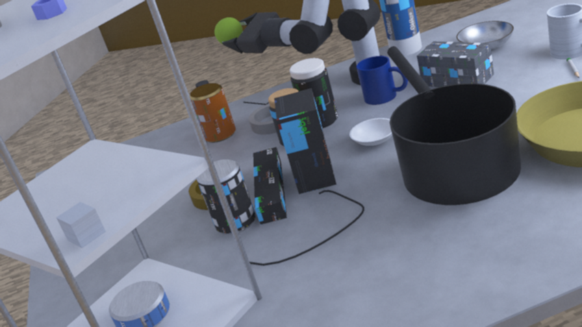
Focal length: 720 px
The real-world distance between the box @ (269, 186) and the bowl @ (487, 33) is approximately 71 cm.
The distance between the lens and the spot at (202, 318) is 104 cm.
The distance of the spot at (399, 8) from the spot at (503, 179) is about 64 cm.
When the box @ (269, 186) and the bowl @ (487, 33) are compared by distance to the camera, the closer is the box.
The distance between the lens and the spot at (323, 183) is 128 cm.
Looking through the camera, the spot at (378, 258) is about 107 cm away.
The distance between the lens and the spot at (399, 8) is 163 cm.
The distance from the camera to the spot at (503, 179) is 113 cm.
